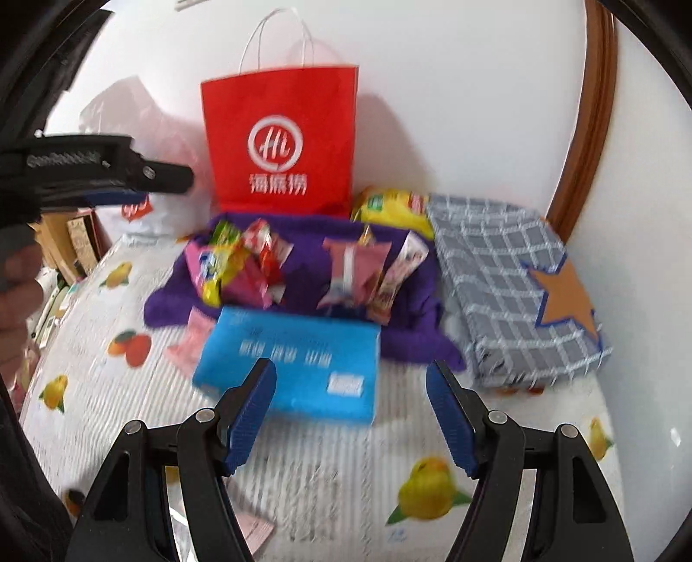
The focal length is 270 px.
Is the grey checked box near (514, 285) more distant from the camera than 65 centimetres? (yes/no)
No
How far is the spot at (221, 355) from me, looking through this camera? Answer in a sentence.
I'd say 20.4 centimetres.
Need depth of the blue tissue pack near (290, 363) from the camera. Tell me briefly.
20.4 centimetres from the camera.
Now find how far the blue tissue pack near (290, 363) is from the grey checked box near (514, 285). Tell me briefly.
Looks like 32.7 centimetres.
